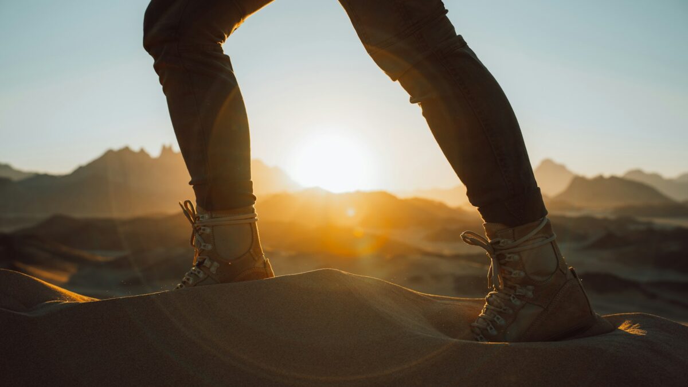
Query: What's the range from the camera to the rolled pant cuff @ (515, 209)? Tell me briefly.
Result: I'd estimate 0.967 m.
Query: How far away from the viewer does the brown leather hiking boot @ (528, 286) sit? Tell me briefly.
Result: The brown leather hiking boot @ (528, 286) sits about 1.006 m away.
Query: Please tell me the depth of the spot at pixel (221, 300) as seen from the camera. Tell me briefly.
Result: Close to 0.977 m.
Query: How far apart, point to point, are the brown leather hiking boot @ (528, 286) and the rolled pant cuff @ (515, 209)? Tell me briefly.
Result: About 0.153 m apart.
